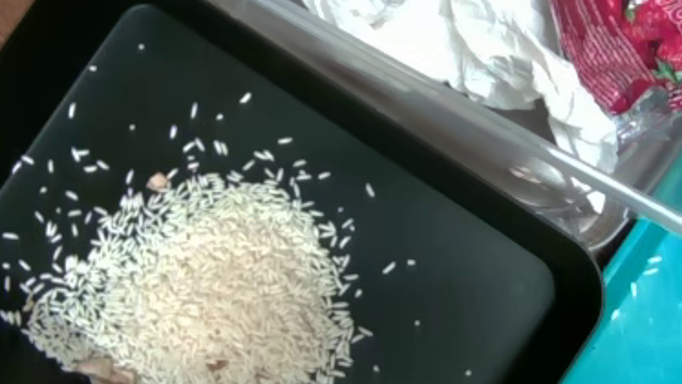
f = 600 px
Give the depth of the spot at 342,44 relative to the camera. roughly 185 mm
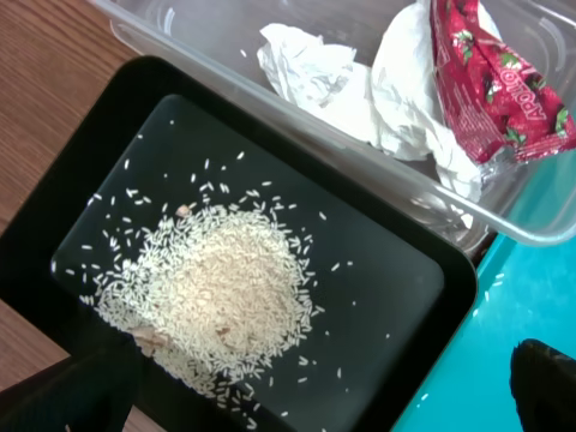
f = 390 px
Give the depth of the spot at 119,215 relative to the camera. roughly 302 mm
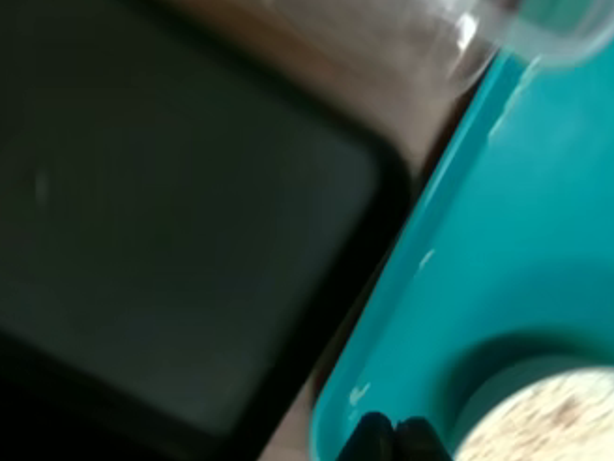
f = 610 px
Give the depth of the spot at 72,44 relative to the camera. roughly 264 mm
